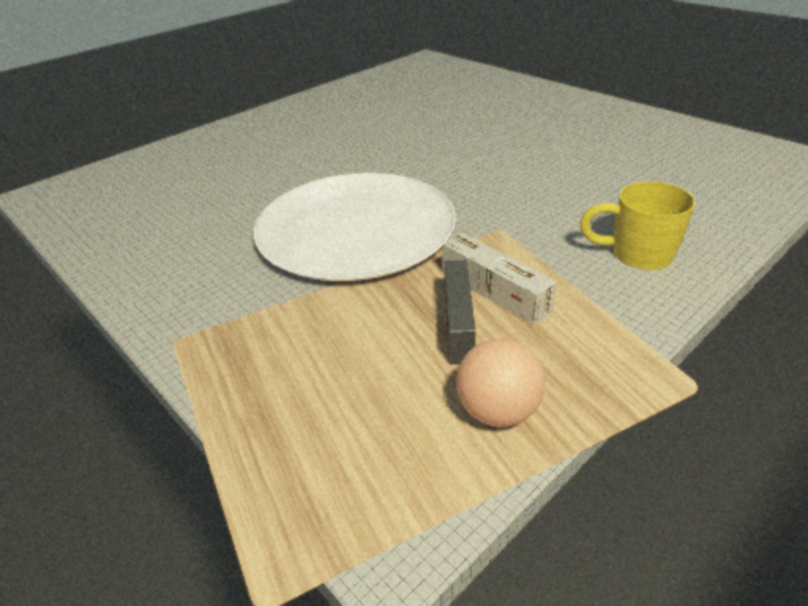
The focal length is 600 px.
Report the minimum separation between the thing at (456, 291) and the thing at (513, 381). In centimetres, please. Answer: 2
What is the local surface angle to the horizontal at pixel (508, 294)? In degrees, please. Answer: 90
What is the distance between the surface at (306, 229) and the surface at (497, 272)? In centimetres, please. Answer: 25
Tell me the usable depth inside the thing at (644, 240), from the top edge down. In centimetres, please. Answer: 6
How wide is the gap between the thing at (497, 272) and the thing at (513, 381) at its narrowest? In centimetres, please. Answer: 8
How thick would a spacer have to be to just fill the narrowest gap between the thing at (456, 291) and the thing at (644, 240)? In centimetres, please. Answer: 13
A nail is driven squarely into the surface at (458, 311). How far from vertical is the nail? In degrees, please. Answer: 0
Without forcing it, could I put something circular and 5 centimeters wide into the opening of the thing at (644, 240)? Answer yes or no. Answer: Yes
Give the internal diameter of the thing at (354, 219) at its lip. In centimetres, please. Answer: 23
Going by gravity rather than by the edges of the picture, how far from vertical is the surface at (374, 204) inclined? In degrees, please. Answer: 90
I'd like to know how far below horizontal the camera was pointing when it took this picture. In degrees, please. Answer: 39
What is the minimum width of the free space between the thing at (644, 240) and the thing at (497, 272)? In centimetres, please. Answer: 10
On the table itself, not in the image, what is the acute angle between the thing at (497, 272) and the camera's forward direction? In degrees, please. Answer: 39
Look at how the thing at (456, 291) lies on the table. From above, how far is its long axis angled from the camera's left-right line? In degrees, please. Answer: 90
